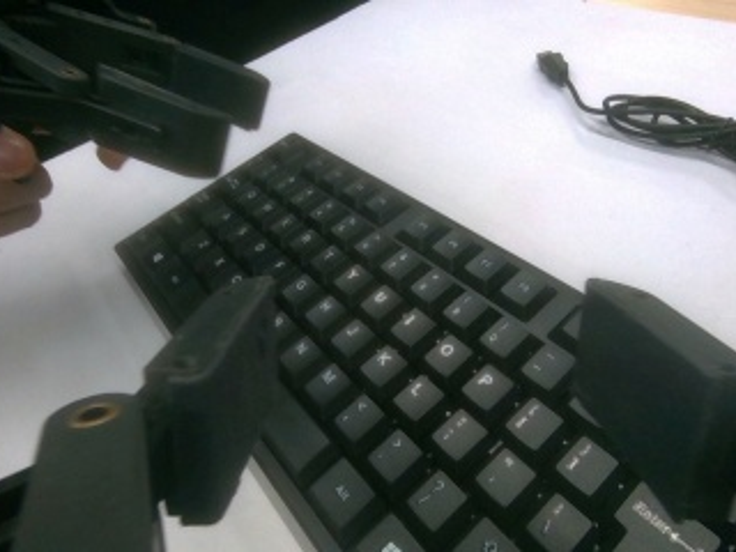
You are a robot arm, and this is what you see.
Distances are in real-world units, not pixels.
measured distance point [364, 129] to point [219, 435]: 29.4 cm
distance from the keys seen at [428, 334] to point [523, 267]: 4.8 cm
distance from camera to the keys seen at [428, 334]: 18.7 cm
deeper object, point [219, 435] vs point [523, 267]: point [523, 267]
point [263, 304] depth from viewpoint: 9.1 cm
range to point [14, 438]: 22.4 cm
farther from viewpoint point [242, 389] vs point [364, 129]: point [364, 129]
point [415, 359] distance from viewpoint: 18.5 cm
